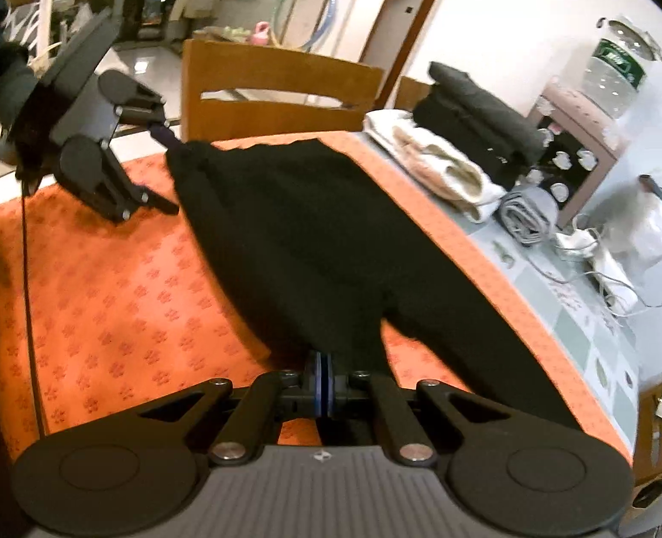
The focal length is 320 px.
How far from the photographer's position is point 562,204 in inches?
26.78

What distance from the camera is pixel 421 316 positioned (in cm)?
29.8

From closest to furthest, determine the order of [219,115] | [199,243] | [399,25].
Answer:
[199,243] < [219,115] < [399,25]

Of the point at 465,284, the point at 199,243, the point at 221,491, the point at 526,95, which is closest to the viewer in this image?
the point at 221,491

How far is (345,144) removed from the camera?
0.520m

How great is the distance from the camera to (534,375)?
0.302 meters

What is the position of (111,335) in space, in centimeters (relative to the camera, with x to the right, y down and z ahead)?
(-16.6, 4.9, 19.5)

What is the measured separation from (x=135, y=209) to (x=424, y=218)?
369 mm

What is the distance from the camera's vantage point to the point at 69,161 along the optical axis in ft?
0.554

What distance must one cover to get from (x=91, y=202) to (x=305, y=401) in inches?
8.98

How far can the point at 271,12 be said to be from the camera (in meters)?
2.496

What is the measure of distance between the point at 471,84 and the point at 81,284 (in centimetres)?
64.6

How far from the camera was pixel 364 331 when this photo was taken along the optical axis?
25.6 cm

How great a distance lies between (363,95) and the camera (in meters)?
0.626

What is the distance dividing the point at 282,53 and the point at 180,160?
0.356 m

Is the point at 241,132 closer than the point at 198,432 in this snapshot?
No

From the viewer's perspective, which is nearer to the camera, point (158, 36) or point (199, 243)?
point (199, 243)

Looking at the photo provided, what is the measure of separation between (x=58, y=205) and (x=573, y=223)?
40.68 inches

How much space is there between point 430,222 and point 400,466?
1.403 ft

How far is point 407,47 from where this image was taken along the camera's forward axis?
2.852 metres

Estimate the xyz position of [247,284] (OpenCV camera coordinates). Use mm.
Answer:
(-68, 12, 253)

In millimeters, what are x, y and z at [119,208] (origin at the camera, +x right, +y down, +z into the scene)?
(-174, -52, 217)

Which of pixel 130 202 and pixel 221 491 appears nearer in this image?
pixel 221 491
